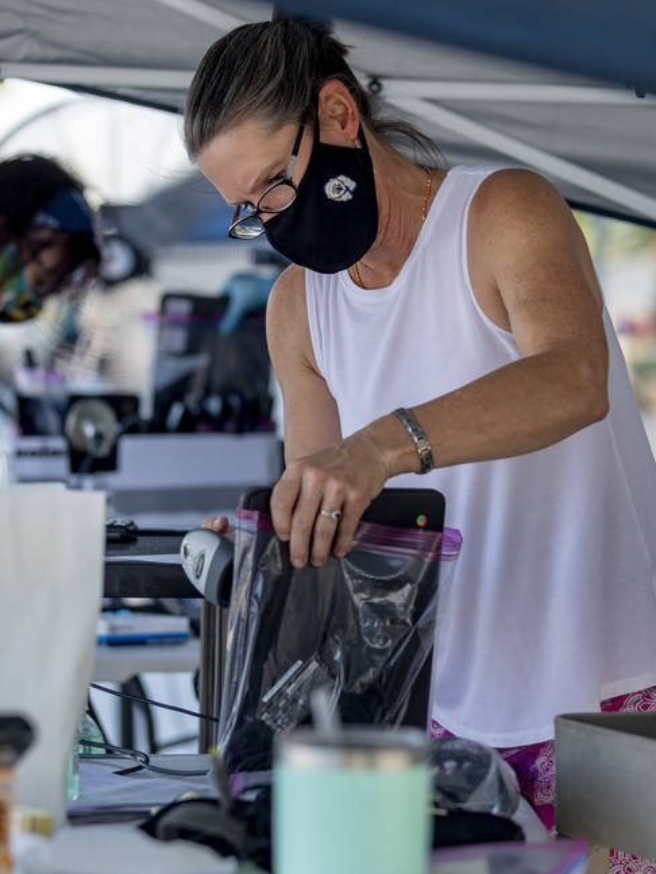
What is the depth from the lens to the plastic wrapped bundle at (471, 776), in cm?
507.8
